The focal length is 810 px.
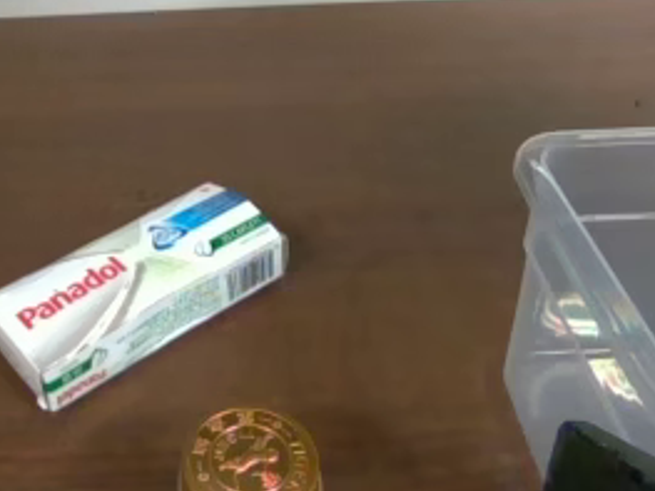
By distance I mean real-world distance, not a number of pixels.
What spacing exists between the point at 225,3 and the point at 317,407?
387 millimetres

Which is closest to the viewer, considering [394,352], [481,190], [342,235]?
[394,352]

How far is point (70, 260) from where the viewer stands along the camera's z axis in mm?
322

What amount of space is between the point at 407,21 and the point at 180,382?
0.372 metres

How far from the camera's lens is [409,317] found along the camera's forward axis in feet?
1.172

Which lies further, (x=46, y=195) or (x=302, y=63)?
(x=302, y=63)

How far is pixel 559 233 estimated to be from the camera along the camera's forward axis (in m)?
0.255

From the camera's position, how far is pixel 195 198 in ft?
1.175

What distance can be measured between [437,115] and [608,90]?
0.365ft

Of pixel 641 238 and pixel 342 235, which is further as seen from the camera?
pixel 342 235

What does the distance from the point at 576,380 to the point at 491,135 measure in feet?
0.764

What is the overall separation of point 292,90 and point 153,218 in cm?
19.1

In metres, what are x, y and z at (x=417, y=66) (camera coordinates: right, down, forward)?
(0.056, -0.117, 0.541)

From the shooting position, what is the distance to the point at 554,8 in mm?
626

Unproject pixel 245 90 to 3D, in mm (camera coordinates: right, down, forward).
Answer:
(-52, -97, 506)

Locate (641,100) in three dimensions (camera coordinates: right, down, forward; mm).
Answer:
(181, -87, 519)

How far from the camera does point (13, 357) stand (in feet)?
0.974

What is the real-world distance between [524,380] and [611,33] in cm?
36.1

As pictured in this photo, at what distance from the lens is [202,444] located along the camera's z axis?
0.235 m

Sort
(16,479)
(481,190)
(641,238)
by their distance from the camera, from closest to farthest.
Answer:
1. (16,479)
2. (641,238)
3. (481,190)

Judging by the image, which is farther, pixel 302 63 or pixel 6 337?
pixel 302 63

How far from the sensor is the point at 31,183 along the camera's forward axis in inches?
16.33

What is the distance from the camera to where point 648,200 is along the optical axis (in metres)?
0.302
